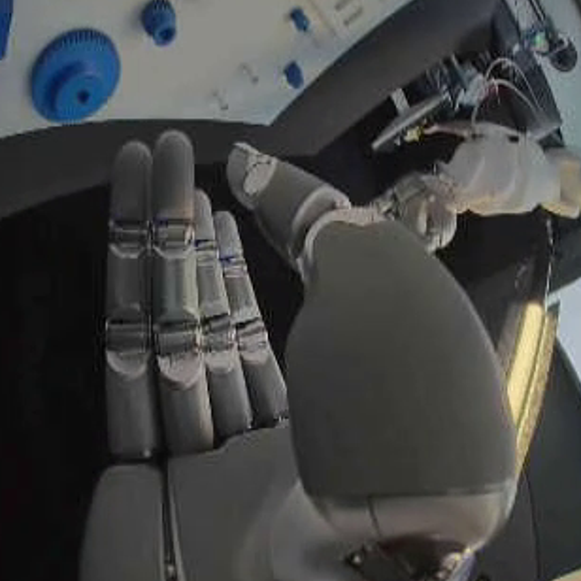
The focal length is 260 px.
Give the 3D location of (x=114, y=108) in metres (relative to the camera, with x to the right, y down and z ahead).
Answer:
(-0.151, -0.122, 0.165)

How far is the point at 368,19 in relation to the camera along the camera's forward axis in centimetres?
23.3

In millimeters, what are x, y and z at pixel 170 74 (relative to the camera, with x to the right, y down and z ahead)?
(-105, -149, 176)

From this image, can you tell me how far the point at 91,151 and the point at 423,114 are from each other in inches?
65.60

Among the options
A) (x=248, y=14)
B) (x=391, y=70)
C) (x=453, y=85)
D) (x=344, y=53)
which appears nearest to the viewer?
(x=248, y=14)

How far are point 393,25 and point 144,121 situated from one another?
0.349 metres

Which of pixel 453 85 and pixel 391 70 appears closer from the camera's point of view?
pixel 391 70

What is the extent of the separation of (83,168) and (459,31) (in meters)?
0.674

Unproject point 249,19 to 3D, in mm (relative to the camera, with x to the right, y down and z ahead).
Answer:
(-36, -185, 168)

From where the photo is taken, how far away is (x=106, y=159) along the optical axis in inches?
8.72

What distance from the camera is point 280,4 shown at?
0.167 meters

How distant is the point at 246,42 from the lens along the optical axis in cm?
19.2

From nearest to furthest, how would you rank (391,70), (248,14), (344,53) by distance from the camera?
(248,14) → (344,53) → (391,70)

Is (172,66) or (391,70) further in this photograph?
(391,70)

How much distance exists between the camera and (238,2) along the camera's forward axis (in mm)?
146

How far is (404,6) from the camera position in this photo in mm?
234

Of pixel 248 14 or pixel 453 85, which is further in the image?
pixel 453 85

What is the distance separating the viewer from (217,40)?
0.173 metres

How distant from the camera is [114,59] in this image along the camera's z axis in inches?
4.45

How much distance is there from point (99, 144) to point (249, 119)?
0.703 feet

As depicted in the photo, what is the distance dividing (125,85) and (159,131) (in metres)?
0.095

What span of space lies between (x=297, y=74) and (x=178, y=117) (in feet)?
0.480

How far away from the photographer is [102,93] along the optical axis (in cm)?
12.2
